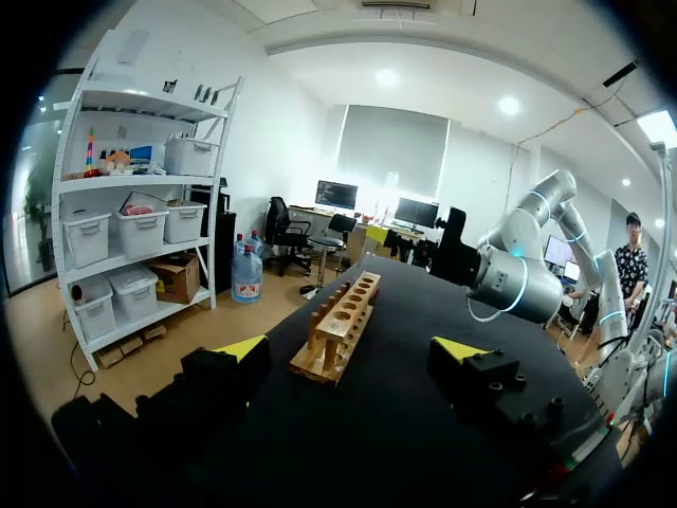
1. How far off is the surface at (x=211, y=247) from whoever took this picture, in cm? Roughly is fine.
137 centimeters
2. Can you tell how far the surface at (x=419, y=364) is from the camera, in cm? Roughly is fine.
32 centimeters
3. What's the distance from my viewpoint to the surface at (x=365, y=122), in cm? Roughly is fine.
273 centimeters
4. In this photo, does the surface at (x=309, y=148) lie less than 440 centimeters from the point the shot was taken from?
Yes
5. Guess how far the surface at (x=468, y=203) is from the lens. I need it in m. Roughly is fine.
2.59 meters
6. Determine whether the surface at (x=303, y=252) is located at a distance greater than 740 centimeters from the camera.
No
